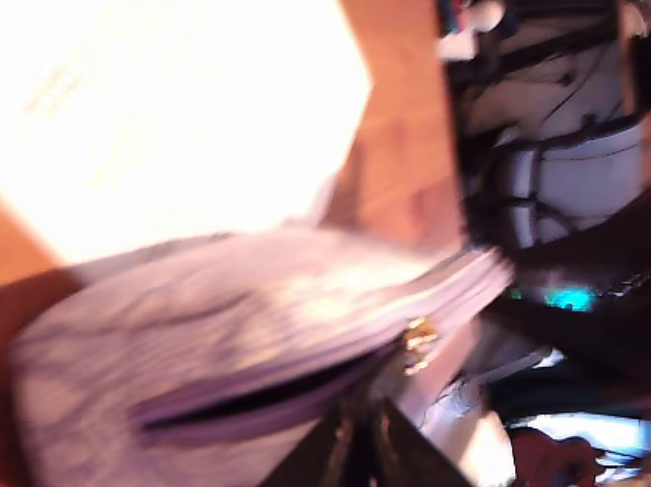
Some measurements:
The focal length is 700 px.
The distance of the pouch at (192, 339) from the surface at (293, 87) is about 17.7cm.
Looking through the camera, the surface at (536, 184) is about 200.3cm away.
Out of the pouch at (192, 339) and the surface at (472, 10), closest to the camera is the pouch at (192, 339).
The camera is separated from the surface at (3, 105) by 17.0cm.
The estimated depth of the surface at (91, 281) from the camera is 19.0cm.
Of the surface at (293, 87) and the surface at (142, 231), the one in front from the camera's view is the surface at (142, 231).
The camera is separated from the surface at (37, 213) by 17.6cm.
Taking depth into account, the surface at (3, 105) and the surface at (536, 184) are 196.0cm apart.
